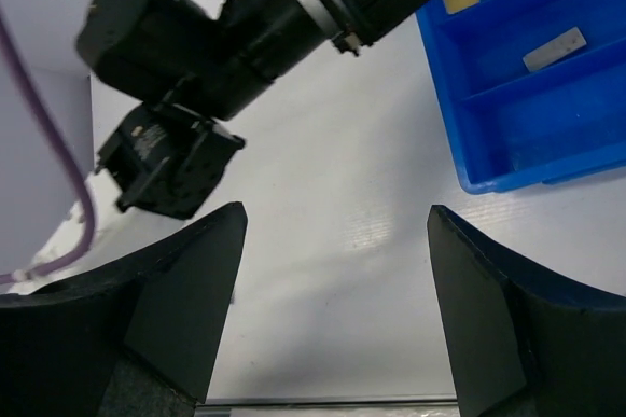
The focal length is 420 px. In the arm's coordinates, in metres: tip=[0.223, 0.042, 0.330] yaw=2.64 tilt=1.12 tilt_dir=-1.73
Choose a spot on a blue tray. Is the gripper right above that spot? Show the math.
Blue tray: pixel (606, 108)
Where the gripper would land: (534, 218)
Error right in the image: about 0.067 m
Error up in the image: about 0.100 m
Image right, in the arm's axes = (cos(yaw), sin(yaw)) = (cos(2.64), sin(2.64)) = (-0.877, 0.481)
Image up, in the arm's axes = (-sin(yaw), cos(yaw)) = (-0.481, -0.877)
Move = error right * image right + error up * image up = 0.067 * (-0.877, 0.481) + 0.100 * (-0.481, -0.877) = (-0.107, -0.055) m
New position = tip + move = (0.223, 0.042) + (-0.107, -0.055) = (0.116, -0.013) m
Distance to move = sqrt((-0.107)^2 + (-0.055)^2) = 0.120 m
Lined up (within 0.02 m)? 0.120 >= 0.02, so no
